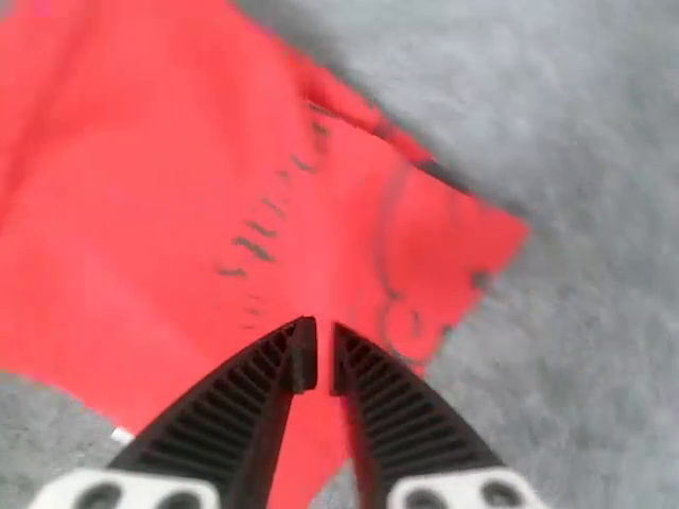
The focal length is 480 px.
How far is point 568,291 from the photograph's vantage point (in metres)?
0.195

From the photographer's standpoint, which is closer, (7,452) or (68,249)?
(68,249)

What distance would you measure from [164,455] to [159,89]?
0.122 meters

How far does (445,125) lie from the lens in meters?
0.174

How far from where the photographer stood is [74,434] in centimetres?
20.3

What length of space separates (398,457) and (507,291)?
124mm

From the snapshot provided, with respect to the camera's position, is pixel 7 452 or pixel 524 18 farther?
pixel 7 452

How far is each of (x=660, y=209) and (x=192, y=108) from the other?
179 millimetres

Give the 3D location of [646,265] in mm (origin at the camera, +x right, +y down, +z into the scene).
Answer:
(120, 4, 194)

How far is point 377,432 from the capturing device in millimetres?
91

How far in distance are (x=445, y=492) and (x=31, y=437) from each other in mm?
202

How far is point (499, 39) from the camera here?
0.166 meters

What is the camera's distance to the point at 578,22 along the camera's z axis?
0.166 metres

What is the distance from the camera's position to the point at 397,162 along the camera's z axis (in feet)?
0.550

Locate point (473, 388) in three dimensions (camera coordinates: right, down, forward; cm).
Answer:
(5.3, 5.7, 20.6)

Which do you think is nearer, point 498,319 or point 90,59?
point 90,59

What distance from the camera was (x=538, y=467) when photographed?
0.218 metres

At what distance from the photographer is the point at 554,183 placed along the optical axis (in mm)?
182

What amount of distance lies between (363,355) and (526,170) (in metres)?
0.104

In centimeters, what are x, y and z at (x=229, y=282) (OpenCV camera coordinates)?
(-4.5, 1.0, 17.8)

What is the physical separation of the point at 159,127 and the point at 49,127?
36 millimetres
